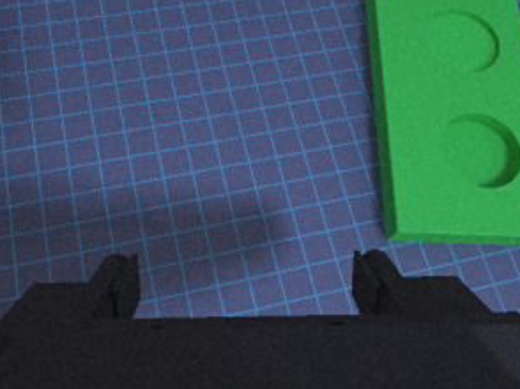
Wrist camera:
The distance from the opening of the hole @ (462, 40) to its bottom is 0.4 cm.
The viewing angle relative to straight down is 22 degrees.
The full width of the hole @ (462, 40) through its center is 3.7 cm.
